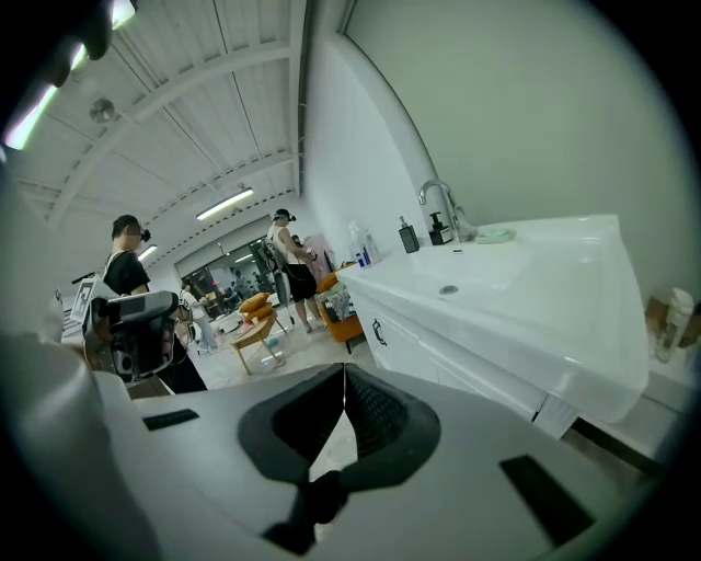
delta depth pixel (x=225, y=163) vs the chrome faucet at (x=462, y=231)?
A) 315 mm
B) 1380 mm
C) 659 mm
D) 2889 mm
B) 1380 mm
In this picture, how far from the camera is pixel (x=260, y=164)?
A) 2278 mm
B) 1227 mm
A) 2278 mm
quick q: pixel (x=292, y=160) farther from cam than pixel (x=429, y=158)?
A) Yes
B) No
A) Yes
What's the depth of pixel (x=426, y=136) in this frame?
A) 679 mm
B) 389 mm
A) 679 mm
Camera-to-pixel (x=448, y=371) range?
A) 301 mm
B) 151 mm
A) 301 mm
